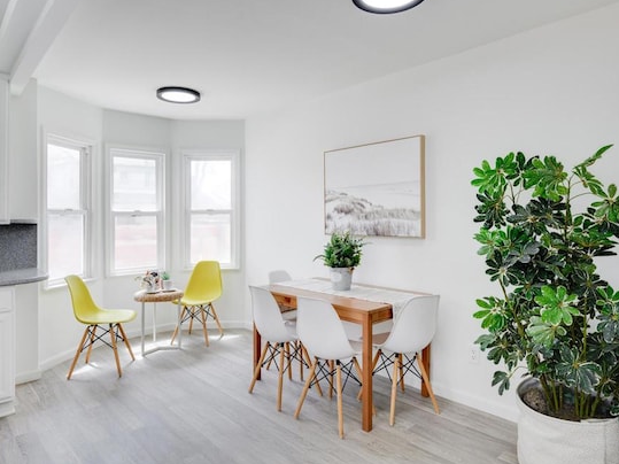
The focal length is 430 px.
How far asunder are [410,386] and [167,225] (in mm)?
3312

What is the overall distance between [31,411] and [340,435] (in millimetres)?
2198

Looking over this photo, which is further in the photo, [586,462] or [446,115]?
[446,115]

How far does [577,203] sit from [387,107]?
5.46 ft

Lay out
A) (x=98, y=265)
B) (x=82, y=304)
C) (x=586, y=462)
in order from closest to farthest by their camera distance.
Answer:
1. (x=586, y=462)
2. (x=82, y=304)
3. (x=98, y=265)

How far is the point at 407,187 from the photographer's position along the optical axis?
137 inches

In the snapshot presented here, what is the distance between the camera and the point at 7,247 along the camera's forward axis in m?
3.52

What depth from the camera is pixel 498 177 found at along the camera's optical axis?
236 cm

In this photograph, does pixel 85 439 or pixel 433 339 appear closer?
pixel 85 439

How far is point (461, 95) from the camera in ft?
10.4

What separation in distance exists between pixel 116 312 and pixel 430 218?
2.95m

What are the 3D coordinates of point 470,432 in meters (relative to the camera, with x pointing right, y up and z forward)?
(1.03, -1.28, 2.79)

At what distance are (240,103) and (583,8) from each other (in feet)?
10.0

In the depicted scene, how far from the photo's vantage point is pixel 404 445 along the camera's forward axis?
2644 mm

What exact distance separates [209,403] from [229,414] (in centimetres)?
24

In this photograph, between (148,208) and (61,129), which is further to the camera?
(148,208)

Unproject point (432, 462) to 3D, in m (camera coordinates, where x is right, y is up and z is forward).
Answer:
(0.69, -1.30, 2.46)

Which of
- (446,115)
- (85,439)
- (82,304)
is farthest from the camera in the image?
(82,304)

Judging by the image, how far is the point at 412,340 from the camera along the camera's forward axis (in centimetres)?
291

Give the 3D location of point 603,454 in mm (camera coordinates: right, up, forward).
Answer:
(1393, -1053, 2075)

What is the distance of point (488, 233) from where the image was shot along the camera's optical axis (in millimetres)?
2408

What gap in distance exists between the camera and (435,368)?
11.0ft

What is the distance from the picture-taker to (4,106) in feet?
10.3
